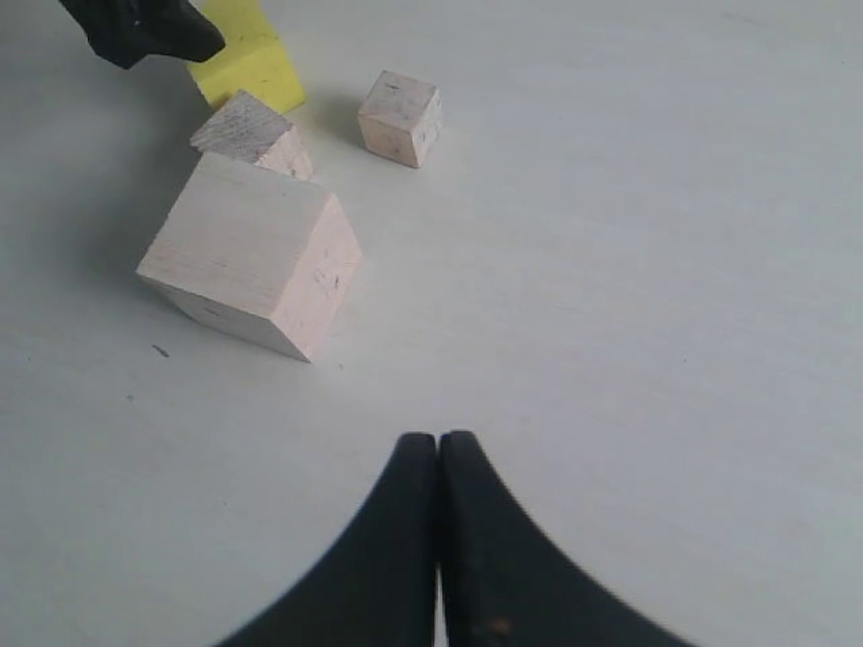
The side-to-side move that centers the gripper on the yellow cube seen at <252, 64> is 11 cm to the left.
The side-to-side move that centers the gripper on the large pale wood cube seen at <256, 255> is 9 cm to the left.
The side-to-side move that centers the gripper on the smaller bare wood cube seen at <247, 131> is 11 cm to the left.
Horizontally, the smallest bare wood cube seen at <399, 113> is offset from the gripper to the left.
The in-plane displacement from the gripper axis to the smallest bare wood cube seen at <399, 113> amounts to 2 cm to the left and 4 cm up.
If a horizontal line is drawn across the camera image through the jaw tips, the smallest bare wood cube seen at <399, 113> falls above it.
